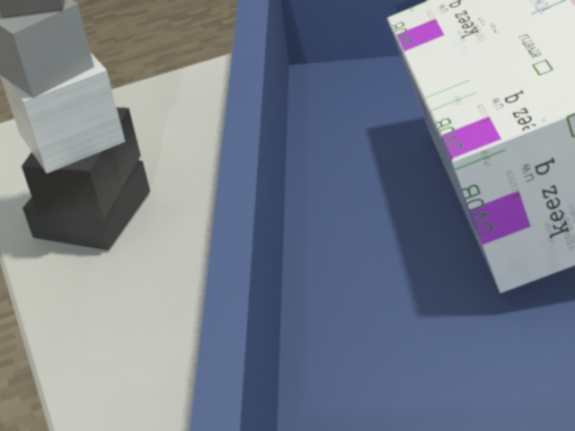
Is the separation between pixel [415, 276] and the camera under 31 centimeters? No
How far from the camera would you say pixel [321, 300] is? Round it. About 43 centimeters
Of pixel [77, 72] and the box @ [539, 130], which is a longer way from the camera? Pixel [77, 72]
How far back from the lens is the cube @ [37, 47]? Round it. About 41 centimeters
